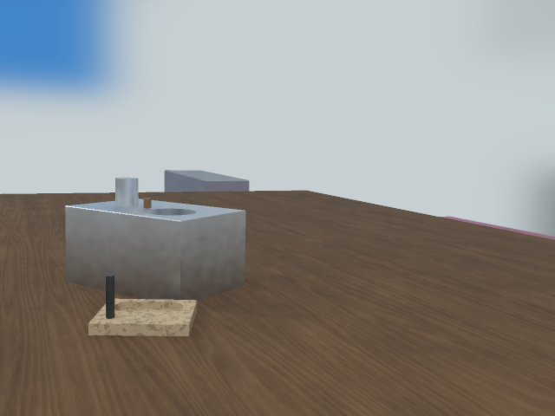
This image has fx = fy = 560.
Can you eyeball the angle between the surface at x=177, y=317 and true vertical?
90 deg
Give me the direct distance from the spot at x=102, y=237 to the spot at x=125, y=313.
10.6 cm
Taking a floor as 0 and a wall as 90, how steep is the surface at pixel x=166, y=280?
90 deg
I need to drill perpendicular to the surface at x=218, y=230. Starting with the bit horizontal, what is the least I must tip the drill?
0 deg
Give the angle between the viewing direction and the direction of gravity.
83 deg
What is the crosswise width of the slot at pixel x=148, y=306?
2.7 cm
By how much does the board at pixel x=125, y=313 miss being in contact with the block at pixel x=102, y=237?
0.6 cm
